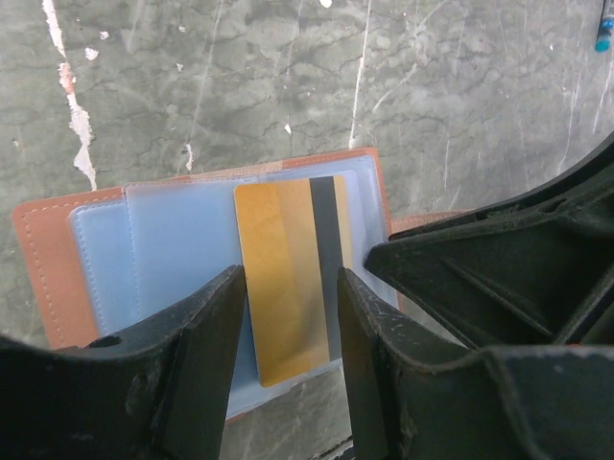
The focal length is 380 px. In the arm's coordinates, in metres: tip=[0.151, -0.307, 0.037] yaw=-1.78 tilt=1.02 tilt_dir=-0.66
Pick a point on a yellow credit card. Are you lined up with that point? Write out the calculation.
Yellow credit card: pixel (283, 259)
Spot straight below the gripper: (288, 276)
Offset right in the image ≈ -0.002 m
Offset up in the image ≈ 0.007 m
Image right, in the arm's axes = (cos(yaw), sin(yaw)) = (cos(-1.78), sin(-1.78)) = (-0.208, -0.978)
Image up, in the arm's axes = (-sin(yaw), cos(yaw)) = (0.978, -0.208)
Move = offset right * image right + offset up * image up = -0.002 * (-0.208, -0.978) + 0.007 * (0.978, -0.208) = (0.007, 0.000) m
Goal = tip + move = (0.151, -0.307) + (0.007, 0.000) = (0.158, -0.307) m
Distance to move = sqrt(0.007^2 + 0.000^2) = 0.007 m
Lined up (within 0.02 m)? 0.007 < 0.02, so yes
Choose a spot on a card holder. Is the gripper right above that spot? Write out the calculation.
Card holder: pixel (46, 257)
Spot straight below the gripper: (288, 276)
Offset right in the image ≈ -0.087 m
Offset up in the image ≈ 0.010 m
Image right, in the arm's axes = (cos(yaw), sin(yaw)) = (cos(-1.78), sin(-1.78)) = (-0.208, -0.978)
Image up, in the arm's axes = (-sin(yaw), cos(yaw)) = (0.978, -0.208)
Move = offset right * image right + offset up * image up = -0.087 * (-0.208, -0.978) + 0.010 * (0.978, -0.208) = (0.028, 0.083) m
Goal = tip + move = (0.151, -0.307) + (0.028, 0.083) = (0.179, -0.224) m
Distance to move = sqrt(0.028^2 + 0.083^2) = 0.088 m
Lined up (within 0.02 m)? 0.088 >= 0.02, so no
